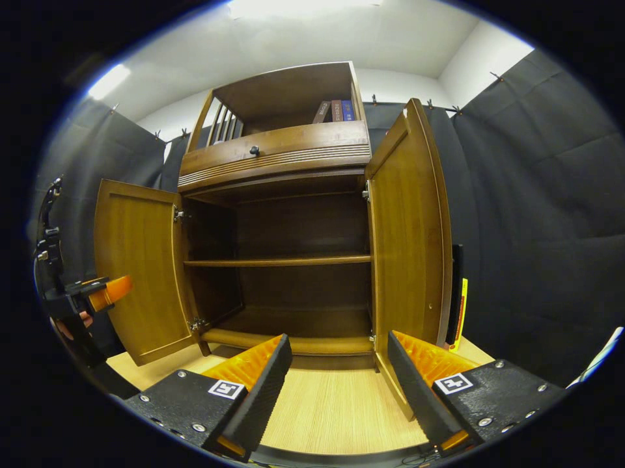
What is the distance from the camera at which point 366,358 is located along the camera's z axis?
53.1cm

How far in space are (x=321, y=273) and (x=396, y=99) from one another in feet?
4.516

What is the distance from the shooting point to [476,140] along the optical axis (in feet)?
2.702

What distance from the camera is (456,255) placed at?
0.608ft

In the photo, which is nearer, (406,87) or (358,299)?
(358,299)

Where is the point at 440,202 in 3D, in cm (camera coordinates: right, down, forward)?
(11.7, -3.4, 16.4)

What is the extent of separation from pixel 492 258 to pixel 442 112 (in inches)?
44.31

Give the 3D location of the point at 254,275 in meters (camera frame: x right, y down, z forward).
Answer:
(-0.258, 0.205, 0.880)

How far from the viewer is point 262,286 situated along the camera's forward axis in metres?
0.871

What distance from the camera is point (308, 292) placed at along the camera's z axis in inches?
32.82

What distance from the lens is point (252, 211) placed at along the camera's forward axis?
0.885 m

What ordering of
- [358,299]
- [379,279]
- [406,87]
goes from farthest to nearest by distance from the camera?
[406,87] > [358,299] > [379,279]

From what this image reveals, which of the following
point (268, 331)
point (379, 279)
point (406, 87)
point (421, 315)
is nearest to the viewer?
point (421, 315)

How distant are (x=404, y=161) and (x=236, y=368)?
29.3 centimetres

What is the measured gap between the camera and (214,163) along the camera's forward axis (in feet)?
1.743

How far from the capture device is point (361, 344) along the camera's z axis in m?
0.489

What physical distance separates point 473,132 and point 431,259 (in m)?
1.295

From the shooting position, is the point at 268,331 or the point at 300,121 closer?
the point at 268,331

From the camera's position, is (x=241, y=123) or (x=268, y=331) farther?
(x=241, y=123)

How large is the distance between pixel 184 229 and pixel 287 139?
0.440m

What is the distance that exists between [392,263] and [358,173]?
276 mm

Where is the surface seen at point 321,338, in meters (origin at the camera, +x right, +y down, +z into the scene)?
(0.021, 0.361, 0.556)

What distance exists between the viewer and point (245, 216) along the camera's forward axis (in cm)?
88.9
